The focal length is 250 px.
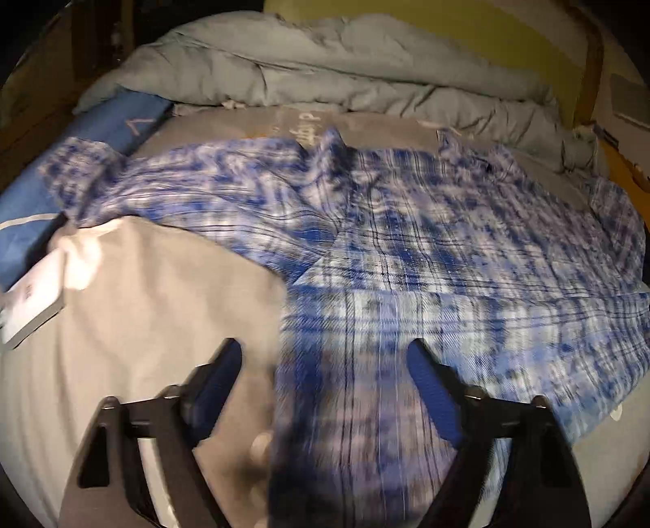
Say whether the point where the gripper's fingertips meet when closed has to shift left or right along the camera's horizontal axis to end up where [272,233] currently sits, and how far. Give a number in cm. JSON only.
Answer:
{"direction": "left", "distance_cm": 3.8}

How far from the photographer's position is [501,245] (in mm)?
225

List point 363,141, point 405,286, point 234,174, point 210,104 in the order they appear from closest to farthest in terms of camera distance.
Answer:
point 405,286
point 234,174
point 363,141
point 210,104

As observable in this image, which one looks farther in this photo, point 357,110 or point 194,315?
point 357,110

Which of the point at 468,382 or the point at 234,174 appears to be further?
the point at 234,174

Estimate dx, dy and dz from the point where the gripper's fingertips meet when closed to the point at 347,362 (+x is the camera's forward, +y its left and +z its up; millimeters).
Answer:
(1, -13, -14)

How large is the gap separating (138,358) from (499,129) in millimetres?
749

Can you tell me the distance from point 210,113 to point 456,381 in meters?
0.647

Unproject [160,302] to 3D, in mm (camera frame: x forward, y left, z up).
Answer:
(150, 118, -20)

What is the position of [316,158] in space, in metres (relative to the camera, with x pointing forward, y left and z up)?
(0.285, 0.011, 0.142)

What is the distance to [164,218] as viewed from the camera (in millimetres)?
197

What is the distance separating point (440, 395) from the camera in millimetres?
76

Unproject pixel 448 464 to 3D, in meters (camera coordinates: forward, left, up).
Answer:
(0.089, -0.064, -0.098)

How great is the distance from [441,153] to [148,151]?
534mm

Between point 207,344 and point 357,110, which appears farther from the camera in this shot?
point 357,110

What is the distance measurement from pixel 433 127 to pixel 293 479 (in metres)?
0.601

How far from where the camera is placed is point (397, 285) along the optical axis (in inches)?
6.79

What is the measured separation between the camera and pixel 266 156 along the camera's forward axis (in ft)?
0.916

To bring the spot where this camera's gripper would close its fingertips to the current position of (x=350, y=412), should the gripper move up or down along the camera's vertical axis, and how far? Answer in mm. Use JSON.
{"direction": "down", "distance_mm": 35}

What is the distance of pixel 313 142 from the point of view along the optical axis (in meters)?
0.346

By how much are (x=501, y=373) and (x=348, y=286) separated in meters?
0.126

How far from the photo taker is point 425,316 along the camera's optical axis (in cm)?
15.7

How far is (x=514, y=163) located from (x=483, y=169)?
0.318ft

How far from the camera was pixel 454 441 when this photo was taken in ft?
0.186

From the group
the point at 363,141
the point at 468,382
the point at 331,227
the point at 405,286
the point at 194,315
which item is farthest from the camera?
the point at 363,141

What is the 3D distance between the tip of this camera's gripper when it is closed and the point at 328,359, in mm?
12

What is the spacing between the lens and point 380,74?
1.306 feet
